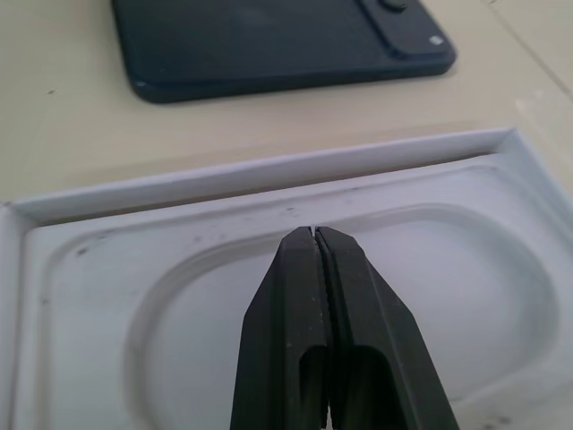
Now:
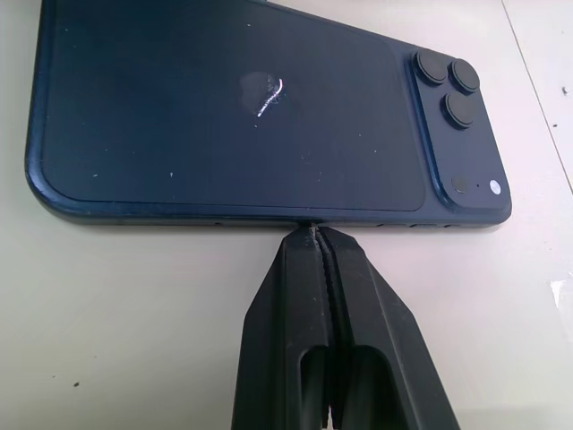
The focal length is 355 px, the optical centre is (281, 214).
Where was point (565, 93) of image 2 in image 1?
out of view
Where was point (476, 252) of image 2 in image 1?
[438, 90]
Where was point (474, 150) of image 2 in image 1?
[415, 23]
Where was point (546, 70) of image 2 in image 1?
out of view
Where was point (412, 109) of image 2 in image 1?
[356, 8]
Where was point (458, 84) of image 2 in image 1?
out of view
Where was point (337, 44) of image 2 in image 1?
out of view
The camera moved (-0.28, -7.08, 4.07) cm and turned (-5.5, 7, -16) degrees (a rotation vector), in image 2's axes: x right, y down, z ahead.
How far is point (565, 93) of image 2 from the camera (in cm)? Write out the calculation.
Match in image 1: out of view, so can't triangulate
Depth by eye ≈ 20.4 cm
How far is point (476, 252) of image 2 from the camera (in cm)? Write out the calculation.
Match in image 1: (438, 90)
Lens distortion: small
Without the rotation = (438, 90) rotated by (5.5, -7, 16) degrees = (425, 100)
Disparity in y = 100 - 252 = -152 px
Pixels from centre = 100 - 214 = -114 px
Depth = (focal length × move down - pixels from centre × move ahead) / disparity = (355 × (-7.08) - (-114) × 4.07) / (-152) = (-2513.4 - (-463.98)) / (-152) = -2049.42 / (-152) = 13.5 cm
